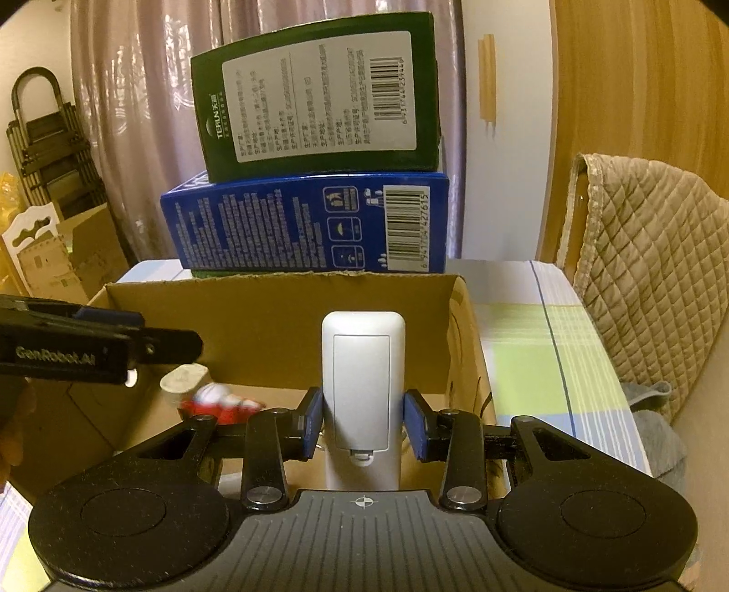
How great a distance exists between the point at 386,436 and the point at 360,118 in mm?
212

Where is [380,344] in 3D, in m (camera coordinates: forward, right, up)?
(0.135, 0.007, -0.012)

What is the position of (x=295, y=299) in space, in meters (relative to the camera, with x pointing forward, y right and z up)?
(0.253, -0.051, 0.011)

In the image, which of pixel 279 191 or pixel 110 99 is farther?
pixel 110 99

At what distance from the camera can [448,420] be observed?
9.5cm

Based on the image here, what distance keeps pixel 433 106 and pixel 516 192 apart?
436 millimetres

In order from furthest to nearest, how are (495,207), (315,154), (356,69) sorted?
1. (495,207)
2. (315,154)
3. (356,69)

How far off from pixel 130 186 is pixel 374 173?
169.2 centimetres

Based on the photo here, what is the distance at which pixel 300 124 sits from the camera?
9.04 inches

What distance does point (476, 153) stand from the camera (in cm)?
89.3

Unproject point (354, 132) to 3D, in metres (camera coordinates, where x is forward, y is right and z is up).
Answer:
(0.228, -0.007, 0.135)

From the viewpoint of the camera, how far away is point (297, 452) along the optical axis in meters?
0.091

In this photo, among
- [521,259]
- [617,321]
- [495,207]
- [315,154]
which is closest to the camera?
[315,154]

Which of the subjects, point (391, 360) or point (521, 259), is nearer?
point (391, 360)

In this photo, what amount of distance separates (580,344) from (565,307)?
2.74 inches

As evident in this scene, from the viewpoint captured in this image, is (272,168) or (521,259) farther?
(521,259)

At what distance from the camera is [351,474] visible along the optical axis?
0.416ft

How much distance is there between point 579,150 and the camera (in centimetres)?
36.4

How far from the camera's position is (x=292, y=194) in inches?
10.41

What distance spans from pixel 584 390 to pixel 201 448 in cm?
34.0

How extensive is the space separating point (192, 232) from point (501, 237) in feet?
2.027

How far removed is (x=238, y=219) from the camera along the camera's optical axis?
28.8 centimetres

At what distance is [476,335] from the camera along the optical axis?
0.582 feet
